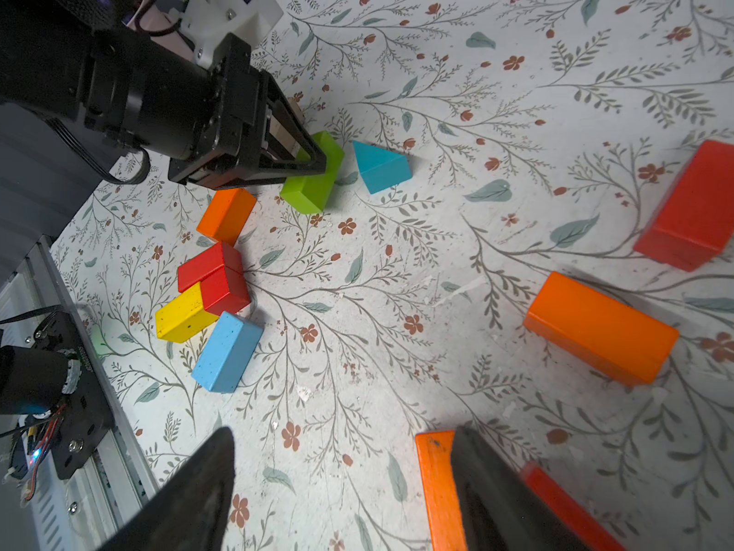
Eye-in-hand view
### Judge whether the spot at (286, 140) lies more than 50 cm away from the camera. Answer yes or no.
no

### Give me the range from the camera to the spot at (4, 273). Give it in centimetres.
47.5 cm

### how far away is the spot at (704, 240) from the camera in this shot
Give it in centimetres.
17.1 cm

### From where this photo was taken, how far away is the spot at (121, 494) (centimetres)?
26.8 cm

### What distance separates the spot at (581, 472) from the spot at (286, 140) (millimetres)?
278 mm

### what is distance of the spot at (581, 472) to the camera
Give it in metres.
0.178 m

